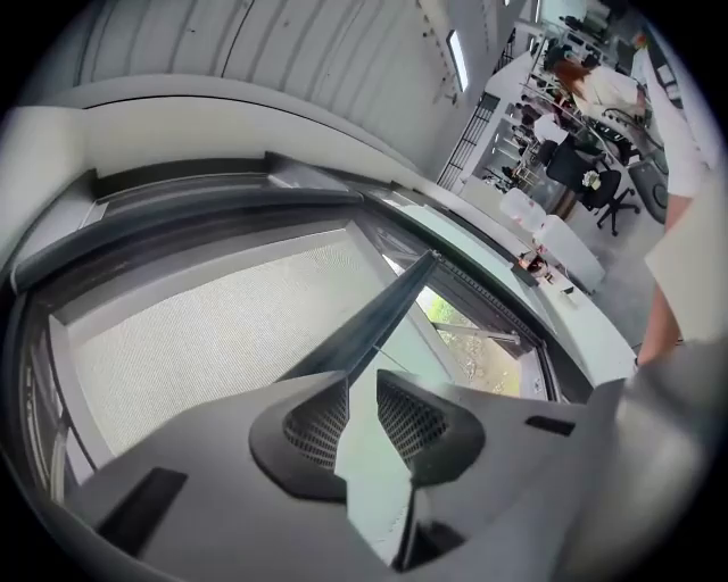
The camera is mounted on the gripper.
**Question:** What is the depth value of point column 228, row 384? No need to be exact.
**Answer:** 0.2 m from the camera.

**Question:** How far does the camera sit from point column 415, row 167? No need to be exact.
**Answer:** Its depth is about 2.6 m.

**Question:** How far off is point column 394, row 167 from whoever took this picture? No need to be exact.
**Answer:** Roughly 1.9 m from the viewpoint.

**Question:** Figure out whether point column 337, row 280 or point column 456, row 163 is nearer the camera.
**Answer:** Point column 337, row 280.

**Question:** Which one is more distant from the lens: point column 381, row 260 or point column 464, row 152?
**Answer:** Point column 464, row 152 is the farther one.

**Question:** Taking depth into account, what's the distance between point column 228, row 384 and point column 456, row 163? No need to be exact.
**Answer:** About 6.0 m apart.

